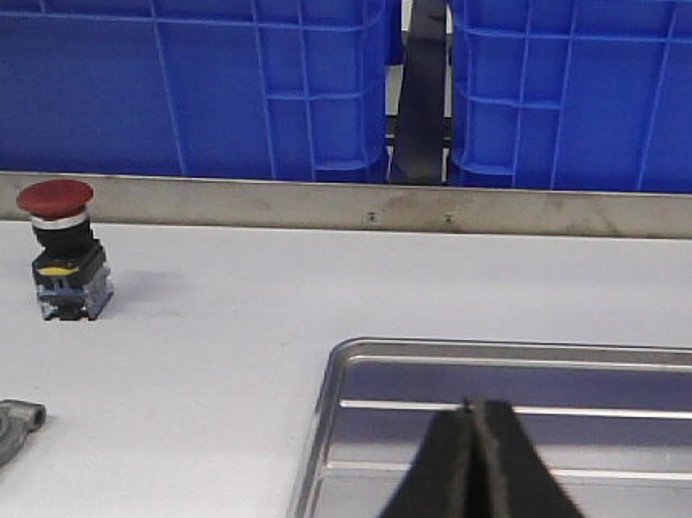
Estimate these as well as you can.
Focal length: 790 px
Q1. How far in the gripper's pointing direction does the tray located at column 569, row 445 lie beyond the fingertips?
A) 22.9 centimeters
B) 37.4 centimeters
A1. A

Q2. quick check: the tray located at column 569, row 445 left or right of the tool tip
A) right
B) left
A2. A

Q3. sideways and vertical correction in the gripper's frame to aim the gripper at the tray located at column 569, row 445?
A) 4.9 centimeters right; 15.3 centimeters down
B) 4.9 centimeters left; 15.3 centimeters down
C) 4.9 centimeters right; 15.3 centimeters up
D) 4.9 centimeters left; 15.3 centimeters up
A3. A

